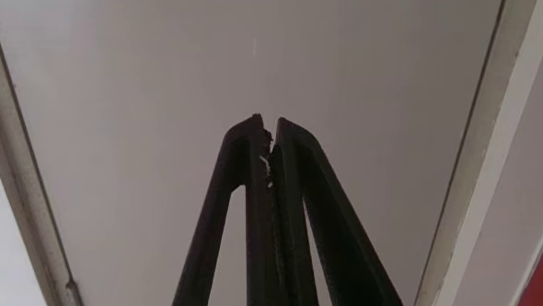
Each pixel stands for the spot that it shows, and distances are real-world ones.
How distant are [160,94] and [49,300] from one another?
378 mm

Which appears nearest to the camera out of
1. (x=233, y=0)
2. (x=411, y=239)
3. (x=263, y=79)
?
(x=233, y=0)

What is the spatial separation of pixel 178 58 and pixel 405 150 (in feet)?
0.95

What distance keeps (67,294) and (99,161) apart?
262mm

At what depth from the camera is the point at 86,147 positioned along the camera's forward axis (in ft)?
2.23

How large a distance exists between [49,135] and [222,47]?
0.23 meters

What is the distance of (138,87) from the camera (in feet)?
2.08

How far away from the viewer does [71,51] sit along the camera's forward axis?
0.60 meters

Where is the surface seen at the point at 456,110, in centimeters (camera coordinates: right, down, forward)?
(20.3, -4.8, 69.2)

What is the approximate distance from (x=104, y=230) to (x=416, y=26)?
457 mm

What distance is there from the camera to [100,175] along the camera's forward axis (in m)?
0.71

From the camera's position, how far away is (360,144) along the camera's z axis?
2.333ft

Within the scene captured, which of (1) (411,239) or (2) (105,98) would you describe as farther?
(1) (411,239)

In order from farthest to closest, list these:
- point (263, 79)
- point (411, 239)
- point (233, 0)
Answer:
point (411, 239)
point (263, 79)
point (233, 0)

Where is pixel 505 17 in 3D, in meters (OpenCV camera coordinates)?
(0.232, -0.135, 0.625)

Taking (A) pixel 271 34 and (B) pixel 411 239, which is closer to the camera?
(A) pixel 271 34

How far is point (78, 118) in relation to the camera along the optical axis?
65.3cm

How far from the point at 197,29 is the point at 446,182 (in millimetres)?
370

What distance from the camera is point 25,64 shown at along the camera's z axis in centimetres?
60.3

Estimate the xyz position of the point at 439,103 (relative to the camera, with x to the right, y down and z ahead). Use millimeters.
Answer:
(183, -55, 684)

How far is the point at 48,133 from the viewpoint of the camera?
662mm

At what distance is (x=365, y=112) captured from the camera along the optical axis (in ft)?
2.24

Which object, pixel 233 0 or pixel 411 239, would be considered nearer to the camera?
pixel 233 0
